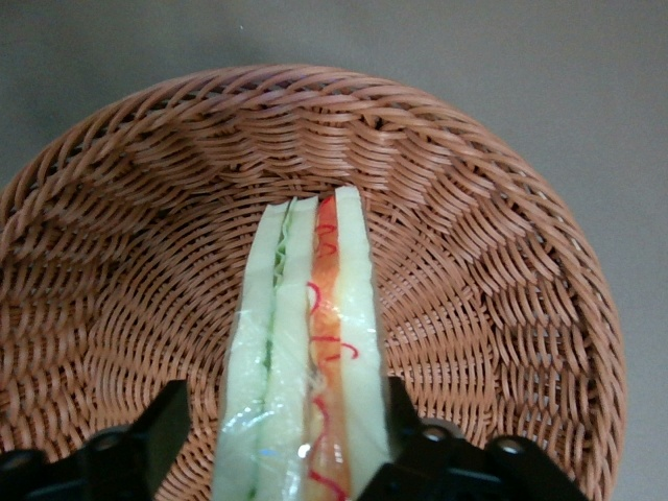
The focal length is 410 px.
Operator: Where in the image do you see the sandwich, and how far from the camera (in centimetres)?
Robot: (302,335), 14.0 centimeters
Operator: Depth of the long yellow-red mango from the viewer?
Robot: I can't find the long yellow-red mango in this picture.
